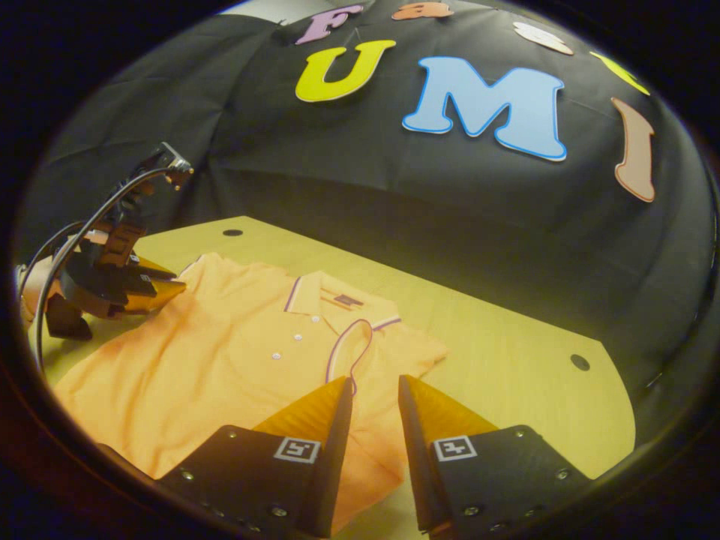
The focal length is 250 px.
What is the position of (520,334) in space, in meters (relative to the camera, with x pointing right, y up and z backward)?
(0.288, -0.130, -0.348)

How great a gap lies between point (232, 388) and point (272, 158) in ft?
2.27

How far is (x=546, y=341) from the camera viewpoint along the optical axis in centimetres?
32.7

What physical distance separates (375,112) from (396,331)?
0.56 metres

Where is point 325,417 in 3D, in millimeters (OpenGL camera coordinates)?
(-17, -76, -91)

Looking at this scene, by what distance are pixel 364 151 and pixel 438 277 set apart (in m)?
0.38

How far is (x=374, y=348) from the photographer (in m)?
0.27

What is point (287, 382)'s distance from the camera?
0.653 feet

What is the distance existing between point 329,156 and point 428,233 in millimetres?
335

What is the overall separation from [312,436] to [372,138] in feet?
1.98

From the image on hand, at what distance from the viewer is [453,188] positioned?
43.8cm

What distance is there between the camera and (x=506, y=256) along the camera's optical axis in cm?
42.3

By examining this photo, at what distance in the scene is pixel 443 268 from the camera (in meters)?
0.50

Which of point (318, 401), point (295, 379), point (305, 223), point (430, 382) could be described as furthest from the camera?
point (305, 223)

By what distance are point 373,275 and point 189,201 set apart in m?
0.85

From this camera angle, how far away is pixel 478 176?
0.41 meters

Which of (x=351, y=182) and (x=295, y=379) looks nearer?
(x=295, y=379)

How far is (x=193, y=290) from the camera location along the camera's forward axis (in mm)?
287

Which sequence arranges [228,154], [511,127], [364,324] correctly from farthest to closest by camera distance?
[228,154] → [511,127] → [364,324]

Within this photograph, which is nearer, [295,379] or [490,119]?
[295,379]

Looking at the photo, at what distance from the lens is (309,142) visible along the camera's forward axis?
56.2cm

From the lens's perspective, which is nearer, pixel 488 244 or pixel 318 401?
pixel 318 401

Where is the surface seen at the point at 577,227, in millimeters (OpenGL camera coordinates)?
(430, 102, -324)
